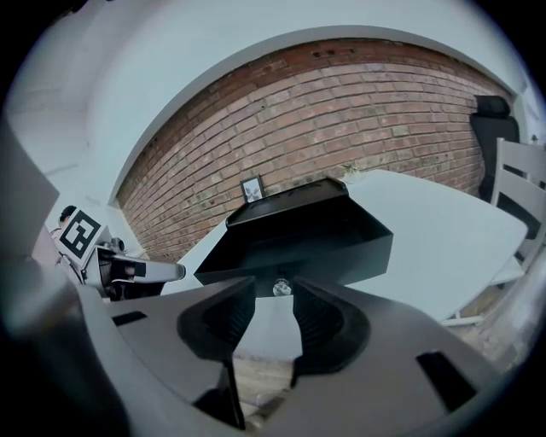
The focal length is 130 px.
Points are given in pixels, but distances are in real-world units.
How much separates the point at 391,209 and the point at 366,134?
1.504ft

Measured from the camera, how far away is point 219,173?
646 mm

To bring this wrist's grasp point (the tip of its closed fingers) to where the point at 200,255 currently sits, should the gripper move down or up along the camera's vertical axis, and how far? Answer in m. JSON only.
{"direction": "down", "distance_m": 0.067}

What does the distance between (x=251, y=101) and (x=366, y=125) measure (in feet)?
1.77

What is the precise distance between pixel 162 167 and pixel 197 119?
43.0cm

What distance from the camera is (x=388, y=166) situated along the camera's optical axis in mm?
479

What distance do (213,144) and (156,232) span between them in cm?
103.6

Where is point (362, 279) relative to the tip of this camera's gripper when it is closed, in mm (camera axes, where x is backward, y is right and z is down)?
(-19, 110, 22)

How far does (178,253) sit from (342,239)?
132.2 cm

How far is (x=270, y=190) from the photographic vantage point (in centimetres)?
63.7

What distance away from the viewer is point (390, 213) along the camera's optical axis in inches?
8.09

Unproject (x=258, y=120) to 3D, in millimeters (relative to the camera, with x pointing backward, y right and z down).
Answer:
(-513, -74, -439)

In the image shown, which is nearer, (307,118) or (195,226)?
(307,118)

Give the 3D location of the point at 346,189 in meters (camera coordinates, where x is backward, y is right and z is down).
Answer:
(-0.193, 0.118, -0.044)

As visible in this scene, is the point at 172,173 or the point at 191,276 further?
the point at 172,173

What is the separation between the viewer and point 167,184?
0.73 meters

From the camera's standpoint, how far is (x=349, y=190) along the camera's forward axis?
0.39 m

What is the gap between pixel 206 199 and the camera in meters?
0.72

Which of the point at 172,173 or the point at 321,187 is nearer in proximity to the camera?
the point at 321,187

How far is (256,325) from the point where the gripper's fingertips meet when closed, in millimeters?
81

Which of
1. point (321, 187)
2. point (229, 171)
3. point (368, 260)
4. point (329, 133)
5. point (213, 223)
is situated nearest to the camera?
point (368, 260)

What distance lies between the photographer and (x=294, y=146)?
536 mm

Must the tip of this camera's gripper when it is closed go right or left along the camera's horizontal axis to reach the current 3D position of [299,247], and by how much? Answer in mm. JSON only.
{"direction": "right", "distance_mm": 50}

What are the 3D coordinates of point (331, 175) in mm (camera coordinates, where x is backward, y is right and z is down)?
(-556, 263, -188)

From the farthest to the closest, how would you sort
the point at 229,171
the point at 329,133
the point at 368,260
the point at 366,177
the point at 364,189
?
1. the point at 229,171
2. the point at 329,133
3. the point at 366,177
4. the point at 364,189
5. the point at 368,260

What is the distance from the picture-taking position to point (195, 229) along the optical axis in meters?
0.83

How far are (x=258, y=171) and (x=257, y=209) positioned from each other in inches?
15.10
